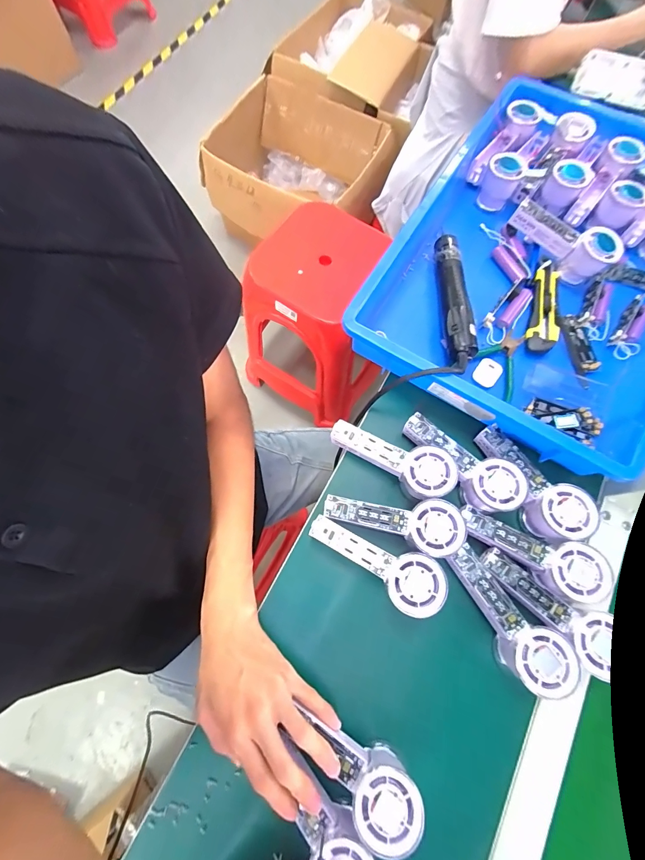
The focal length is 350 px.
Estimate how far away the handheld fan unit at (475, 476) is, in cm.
41.5
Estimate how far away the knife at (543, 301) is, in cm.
49.9
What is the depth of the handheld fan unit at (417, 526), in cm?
39.1
